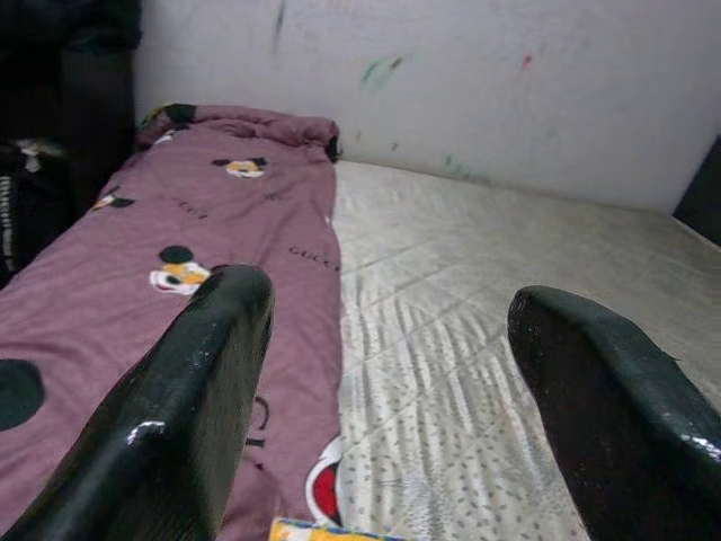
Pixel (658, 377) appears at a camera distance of 6 cm.
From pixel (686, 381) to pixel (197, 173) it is 110 cm.
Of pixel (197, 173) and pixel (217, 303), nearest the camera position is pixel (217, 303).
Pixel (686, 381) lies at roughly 6 cm from the camera.
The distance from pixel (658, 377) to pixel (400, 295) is 77 cm.
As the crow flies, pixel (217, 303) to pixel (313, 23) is 137 cm.
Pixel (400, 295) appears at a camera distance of 83 cm.
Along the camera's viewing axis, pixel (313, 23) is 126 cm out.
